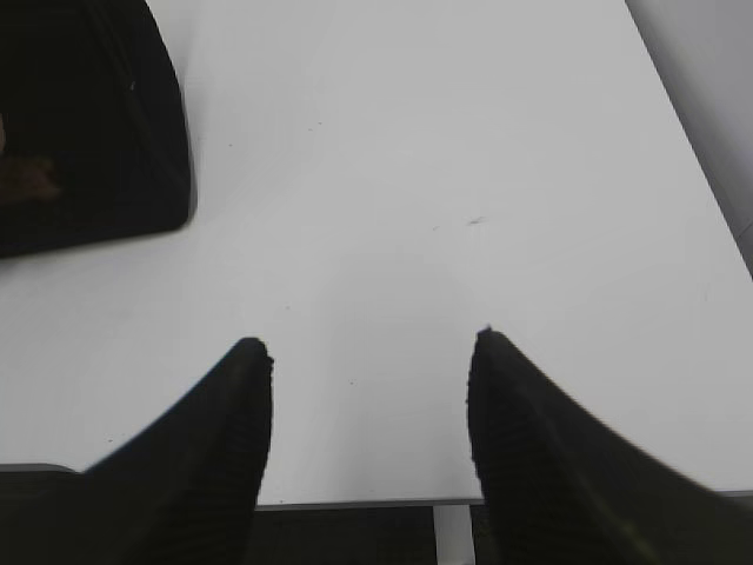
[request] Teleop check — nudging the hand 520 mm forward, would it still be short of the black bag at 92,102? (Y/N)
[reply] N
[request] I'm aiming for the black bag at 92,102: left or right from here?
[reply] left
